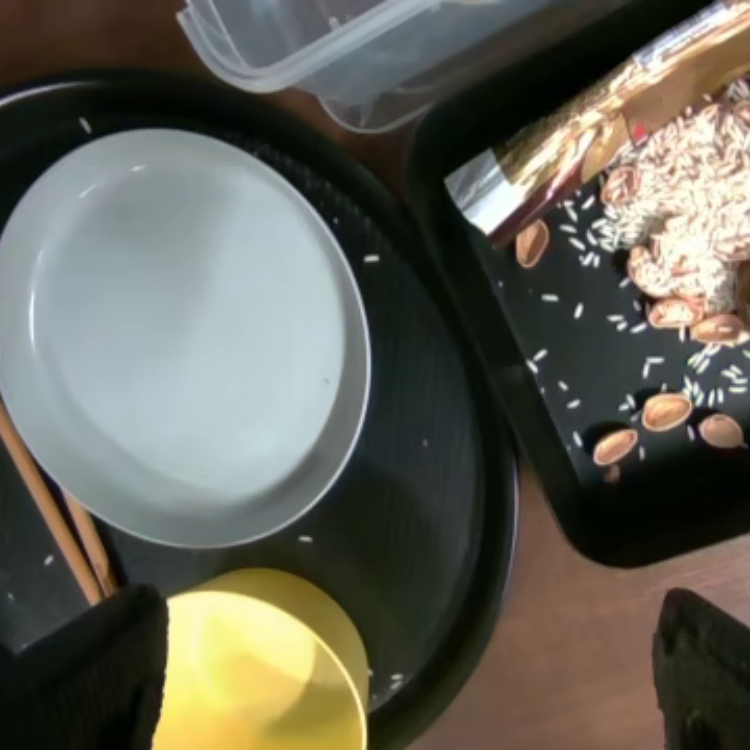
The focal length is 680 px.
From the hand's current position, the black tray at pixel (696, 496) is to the right.
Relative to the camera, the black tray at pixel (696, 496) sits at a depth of 10.8 in.
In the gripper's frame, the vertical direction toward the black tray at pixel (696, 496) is down.
